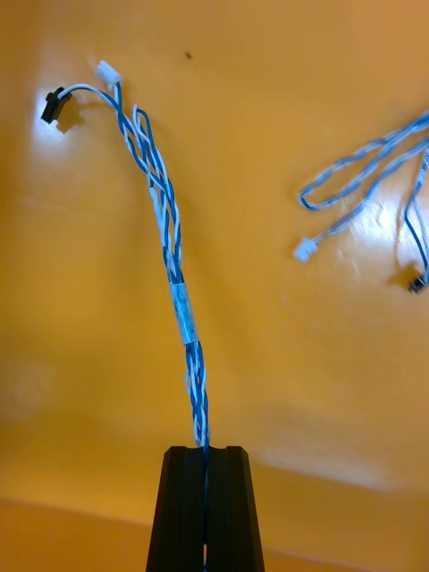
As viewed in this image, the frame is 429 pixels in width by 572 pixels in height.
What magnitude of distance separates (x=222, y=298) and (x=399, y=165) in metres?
0.086

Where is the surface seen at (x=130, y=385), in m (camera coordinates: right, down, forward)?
(-0.033, 0.043, 0.151)

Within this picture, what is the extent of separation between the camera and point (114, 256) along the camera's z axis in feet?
0.455

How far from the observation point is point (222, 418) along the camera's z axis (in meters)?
0.156

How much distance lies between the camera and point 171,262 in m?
0.138

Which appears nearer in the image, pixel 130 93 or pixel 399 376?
pixel 130 93

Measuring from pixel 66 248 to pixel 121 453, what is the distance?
0.094 meters

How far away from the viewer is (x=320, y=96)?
130 millimetres

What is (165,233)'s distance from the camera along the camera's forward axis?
0.441 feet

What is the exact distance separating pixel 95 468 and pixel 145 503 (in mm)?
29

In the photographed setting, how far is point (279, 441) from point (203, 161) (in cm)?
12.6

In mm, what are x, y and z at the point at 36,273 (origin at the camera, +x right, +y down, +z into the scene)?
(-67, -5, 139)

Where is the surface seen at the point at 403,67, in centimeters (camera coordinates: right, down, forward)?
(7.3, -8.1, 12.9)

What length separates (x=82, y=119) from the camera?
0.419 feet

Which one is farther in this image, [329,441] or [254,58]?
[329,441]

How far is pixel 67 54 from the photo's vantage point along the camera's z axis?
0.123 meters

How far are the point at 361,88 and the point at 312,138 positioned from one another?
0.083 ft

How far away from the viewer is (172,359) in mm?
149

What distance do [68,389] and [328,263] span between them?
121 millimetres

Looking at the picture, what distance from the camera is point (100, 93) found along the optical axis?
125 millimetres
